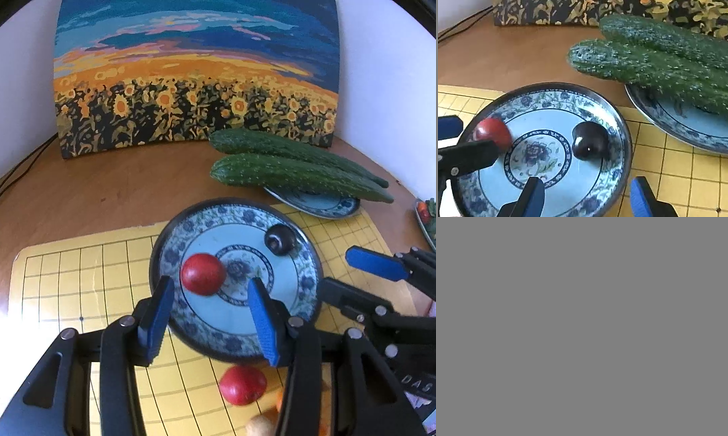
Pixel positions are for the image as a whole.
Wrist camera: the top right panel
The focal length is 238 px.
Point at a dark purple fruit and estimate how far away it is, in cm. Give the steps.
Pixel: (590, 144)
Edges: (590, 161), (591, 121)
Span in the image = √((591 − 590)² + (161 − 121)²) = 40 px
Actual span ≈ 2.9 cm
Depth = focal length × actual span ÷ span in the image = 238 × 2.9 ÷ 40 = 17.3 cm
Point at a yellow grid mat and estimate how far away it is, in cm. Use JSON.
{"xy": [723, 210], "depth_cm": 14.1}
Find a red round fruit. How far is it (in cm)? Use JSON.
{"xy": [493, 131], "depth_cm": 17.6}
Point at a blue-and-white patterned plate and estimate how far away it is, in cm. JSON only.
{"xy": [608, 194], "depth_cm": 15.1}
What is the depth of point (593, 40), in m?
0.196
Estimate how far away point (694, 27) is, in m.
0.266
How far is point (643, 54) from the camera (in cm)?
17.3
